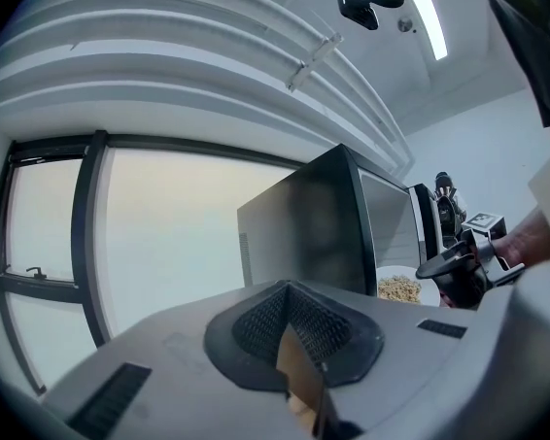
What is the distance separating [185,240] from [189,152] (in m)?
0.55

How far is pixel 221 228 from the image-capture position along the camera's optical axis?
2.877 ft

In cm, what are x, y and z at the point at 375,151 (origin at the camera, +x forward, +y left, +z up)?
(153.0, -129.3, 88.0)

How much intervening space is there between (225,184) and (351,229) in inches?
36.74

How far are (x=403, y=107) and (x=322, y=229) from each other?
11.742ft

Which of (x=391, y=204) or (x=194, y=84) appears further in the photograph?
(x=194, y=84)

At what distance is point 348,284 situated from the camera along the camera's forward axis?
133 millimetres

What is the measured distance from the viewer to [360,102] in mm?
833

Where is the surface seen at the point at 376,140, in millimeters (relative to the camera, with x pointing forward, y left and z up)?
(1279, -1122, 876)

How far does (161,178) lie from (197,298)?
72.1 centimetres

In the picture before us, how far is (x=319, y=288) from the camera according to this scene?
9.4 cm

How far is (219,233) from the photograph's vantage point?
86.5 cm

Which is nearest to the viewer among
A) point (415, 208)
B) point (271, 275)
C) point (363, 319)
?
point (363, 319)

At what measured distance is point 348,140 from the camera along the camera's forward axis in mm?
1325

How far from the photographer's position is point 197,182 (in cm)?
84.2

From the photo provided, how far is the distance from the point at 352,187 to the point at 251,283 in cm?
31.7

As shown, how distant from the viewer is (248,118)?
0.73 m

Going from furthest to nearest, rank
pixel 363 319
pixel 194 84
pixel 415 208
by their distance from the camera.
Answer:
pixel 194 84
pixel 415 208
pixel 363 319

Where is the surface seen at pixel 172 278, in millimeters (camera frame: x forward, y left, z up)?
(694, 557, -322)

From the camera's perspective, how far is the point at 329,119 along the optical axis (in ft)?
3.38

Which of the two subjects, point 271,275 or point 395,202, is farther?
point 395,202

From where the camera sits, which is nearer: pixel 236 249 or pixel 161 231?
pixel 161 231

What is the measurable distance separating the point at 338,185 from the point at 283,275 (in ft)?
0.54
